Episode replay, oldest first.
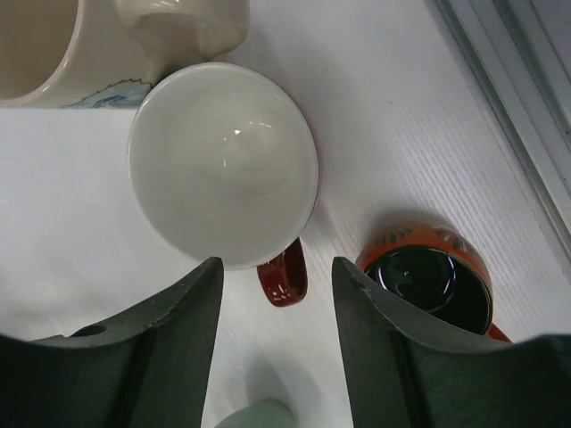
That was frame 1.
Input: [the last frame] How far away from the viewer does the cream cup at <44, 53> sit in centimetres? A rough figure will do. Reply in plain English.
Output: It's roughly 17 cm from the lens.
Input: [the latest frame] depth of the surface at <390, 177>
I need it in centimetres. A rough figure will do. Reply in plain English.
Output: Looks like 24 cm.
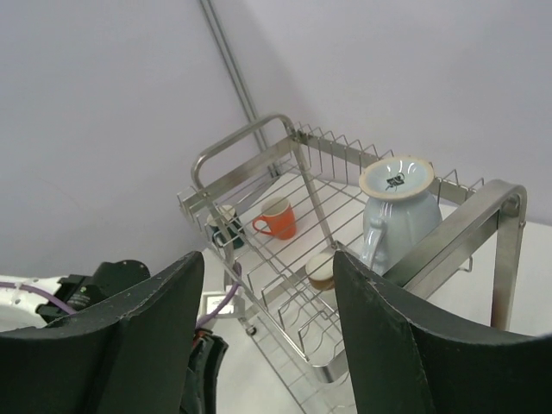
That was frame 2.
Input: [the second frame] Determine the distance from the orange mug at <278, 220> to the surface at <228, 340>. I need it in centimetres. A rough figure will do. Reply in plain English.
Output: Just about 32 cm.
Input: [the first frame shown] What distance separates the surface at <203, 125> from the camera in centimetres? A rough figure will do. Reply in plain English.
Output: Its depth is about 23 cm.
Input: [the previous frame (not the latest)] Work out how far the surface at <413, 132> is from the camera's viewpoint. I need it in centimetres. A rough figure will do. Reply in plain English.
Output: The camera is 23 cm from the surface at <413, 132>.
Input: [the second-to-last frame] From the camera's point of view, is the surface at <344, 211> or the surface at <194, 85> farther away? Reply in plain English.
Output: That's the surface at <344, 211>.
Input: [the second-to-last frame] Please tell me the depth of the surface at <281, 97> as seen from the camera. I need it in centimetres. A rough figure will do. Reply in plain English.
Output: It's about 17 cm away.
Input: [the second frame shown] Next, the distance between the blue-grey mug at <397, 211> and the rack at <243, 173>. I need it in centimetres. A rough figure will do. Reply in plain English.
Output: Approximately 33 cm.
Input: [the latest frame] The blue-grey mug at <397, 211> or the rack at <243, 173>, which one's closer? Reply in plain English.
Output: The blue-grey mug is the nearer one.
